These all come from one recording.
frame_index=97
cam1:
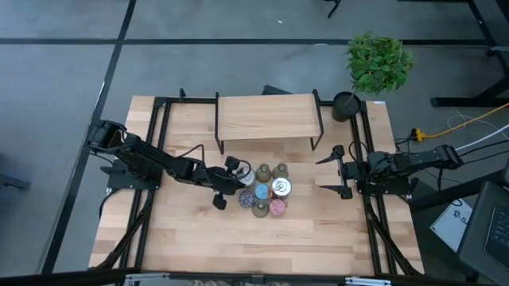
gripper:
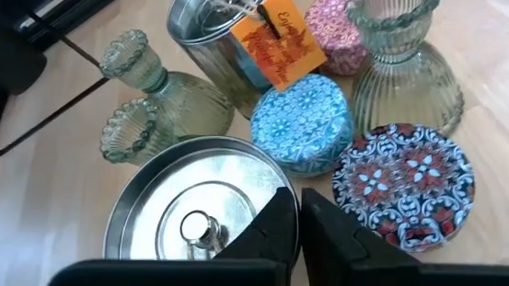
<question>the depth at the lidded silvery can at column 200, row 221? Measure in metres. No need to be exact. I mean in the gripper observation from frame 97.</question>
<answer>0.11</answer>
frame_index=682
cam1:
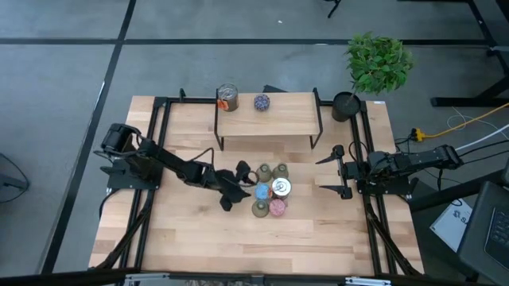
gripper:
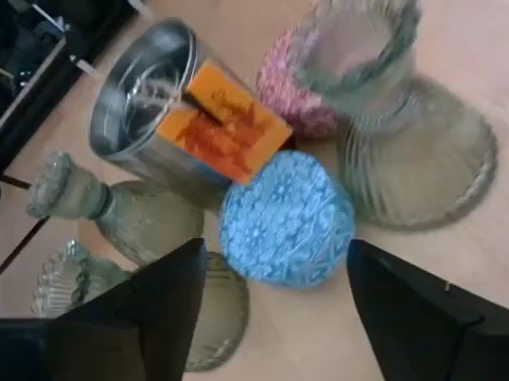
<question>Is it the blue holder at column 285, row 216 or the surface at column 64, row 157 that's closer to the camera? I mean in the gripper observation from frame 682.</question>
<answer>blue holder at column 285, row 216</answer>
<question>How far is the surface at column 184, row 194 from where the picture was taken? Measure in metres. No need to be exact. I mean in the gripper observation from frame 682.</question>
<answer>0.20</answer>
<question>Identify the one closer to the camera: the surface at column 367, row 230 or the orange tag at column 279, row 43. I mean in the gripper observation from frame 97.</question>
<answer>surface at column 367, row 230</answer>
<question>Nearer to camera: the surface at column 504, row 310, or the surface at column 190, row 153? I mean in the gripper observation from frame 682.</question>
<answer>surface at column 504, row 310</answer>
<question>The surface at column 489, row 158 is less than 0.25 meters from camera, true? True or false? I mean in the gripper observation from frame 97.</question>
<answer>True</answer>
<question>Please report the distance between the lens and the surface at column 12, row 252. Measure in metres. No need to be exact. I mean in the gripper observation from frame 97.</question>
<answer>0.31</answer>
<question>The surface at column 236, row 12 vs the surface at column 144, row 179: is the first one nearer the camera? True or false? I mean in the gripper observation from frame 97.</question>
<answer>False</answer>
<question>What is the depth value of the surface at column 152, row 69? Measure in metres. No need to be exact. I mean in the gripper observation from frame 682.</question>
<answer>0.16</answer>
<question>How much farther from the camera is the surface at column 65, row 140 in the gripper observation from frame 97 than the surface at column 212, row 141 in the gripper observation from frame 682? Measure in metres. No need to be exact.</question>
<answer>0.22</answer>
